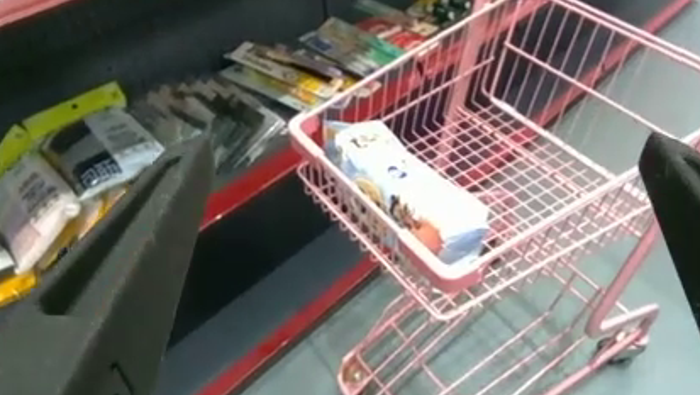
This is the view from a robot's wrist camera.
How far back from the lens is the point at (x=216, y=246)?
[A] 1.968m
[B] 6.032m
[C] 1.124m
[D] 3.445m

C

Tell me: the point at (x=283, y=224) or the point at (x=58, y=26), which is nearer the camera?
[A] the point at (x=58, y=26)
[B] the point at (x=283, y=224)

A

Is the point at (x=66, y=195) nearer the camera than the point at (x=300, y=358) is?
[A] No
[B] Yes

B

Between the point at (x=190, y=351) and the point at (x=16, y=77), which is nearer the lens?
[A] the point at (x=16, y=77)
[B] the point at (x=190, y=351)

A

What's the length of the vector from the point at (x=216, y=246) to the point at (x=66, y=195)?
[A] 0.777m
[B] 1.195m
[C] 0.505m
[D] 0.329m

D

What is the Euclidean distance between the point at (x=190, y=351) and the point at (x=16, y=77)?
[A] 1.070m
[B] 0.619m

B

